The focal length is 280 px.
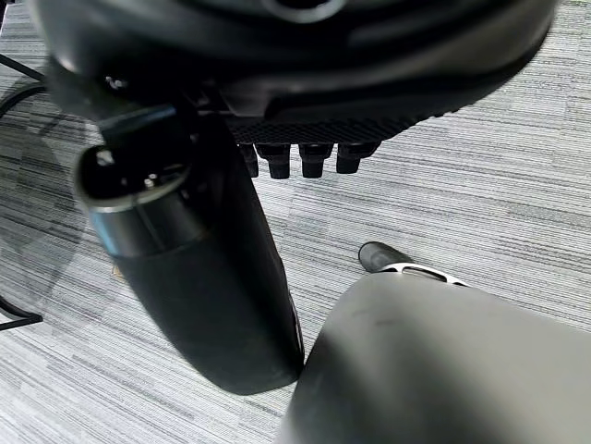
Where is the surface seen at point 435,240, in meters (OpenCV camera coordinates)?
(0.280, 0.021, 0.566)

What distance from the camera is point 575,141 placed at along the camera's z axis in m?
0.51

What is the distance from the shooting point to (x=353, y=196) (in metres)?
0.61

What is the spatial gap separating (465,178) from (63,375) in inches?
46.61

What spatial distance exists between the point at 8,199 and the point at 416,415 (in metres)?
1.33

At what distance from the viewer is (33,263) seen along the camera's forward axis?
0.88 meters

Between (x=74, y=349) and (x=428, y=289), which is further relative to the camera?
(x=74, y=349)

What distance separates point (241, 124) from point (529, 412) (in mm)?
105

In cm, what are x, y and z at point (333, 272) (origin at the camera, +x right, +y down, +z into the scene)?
(8.2, 9.2, 61.4)

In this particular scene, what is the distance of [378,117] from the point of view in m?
0.07

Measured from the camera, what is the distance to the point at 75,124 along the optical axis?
2.742 feet

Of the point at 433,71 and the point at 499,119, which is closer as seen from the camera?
the point at 433,71

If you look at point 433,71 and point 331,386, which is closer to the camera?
point 433,71

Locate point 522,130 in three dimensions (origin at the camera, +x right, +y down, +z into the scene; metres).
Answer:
(0.427, -0.188, 0.533)

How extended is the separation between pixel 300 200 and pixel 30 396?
1.05m

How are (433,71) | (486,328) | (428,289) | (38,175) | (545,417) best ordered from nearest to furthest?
1. (433,71)
2. (545,417)
3. (486,328)
4. (428,289)
5. (38,175)

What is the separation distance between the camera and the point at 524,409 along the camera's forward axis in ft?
0.25

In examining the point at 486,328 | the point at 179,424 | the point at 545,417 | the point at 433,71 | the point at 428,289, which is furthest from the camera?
the point at 179,424

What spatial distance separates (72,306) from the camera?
0.82m

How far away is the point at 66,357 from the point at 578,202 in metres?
1.30

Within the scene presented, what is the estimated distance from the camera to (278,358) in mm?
68

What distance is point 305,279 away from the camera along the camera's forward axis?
630mm

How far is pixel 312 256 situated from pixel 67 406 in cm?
86.3
